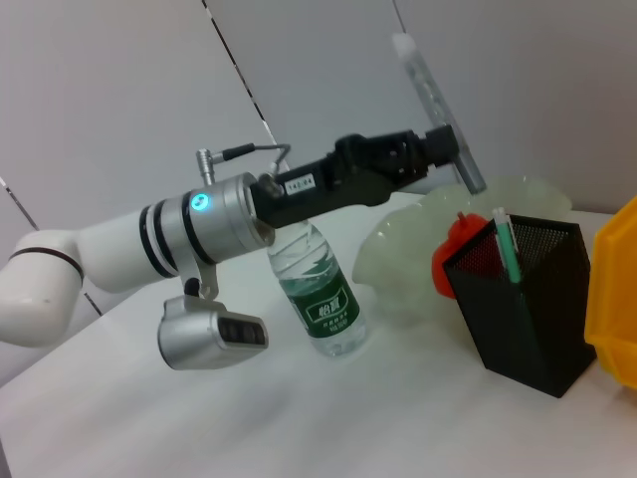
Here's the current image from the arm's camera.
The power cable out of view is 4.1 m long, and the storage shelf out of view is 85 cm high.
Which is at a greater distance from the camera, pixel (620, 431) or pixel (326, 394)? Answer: Pixel (326, 394).
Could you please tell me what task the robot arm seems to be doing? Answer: Putting a pen-like object into a holder
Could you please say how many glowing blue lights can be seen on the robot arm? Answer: One
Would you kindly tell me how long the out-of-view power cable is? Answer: 4.1 m
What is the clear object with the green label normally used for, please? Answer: It is normally used to hold drinking water.
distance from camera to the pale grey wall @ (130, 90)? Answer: About 935mm.
